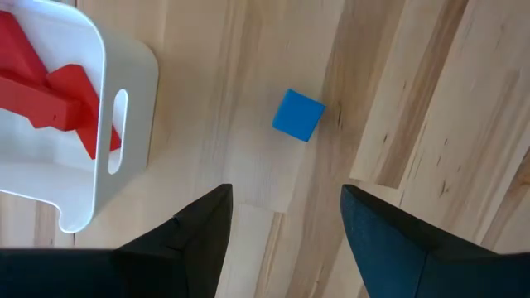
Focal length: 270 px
The distance from the small blue cube at pixel column 301, row 111 to the red block at pixel column 69, row 81 is 7 in.
